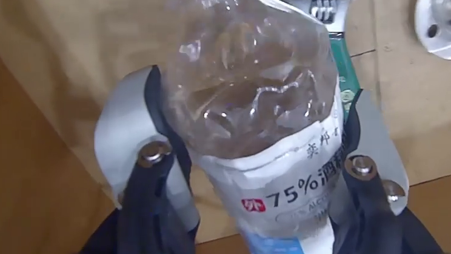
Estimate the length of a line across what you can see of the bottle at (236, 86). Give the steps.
Physical size: about 5.6 cm
Endpoints: (164, 97), (337, 73)
Apparent size = sqrt((337 - 164)^2 + (97 - 73)^2) = 175 px
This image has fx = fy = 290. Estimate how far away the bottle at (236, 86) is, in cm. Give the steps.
Distance = focal length * physical size / apparent size = 290 * 5.6 / 175 = 9.3 cm
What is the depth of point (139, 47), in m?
0.137
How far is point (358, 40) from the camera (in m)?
0.148
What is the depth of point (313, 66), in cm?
8.9
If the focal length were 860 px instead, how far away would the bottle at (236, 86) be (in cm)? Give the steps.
Distance = focal length * physical size / apparent size = 860 * 5.6 / 175 = 27.5 cm
